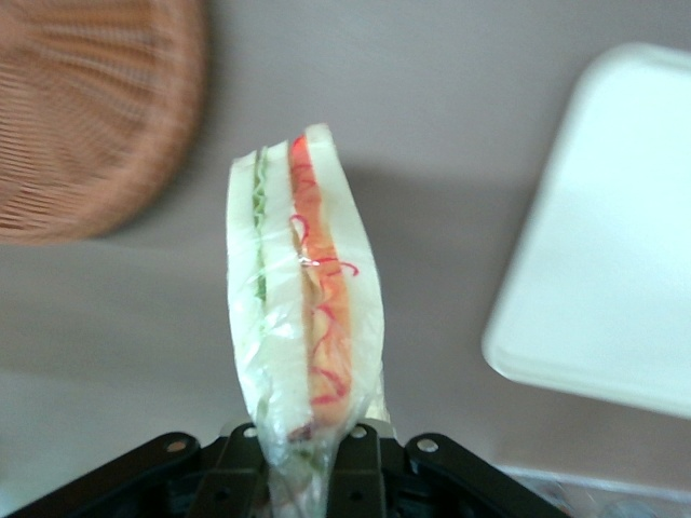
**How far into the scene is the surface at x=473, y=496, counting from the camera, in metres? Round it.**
0.09

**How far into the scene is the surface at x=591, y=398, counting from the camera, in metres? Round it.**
0.39

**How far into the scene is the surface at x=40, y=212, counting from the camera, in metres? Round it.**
0.31

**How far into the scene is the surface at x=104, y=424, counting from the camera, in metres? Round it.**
0.45

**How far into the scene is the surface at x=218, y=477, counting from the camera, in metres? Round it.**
0.09

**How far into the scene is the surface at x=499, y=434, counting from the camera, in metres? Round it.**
0.41

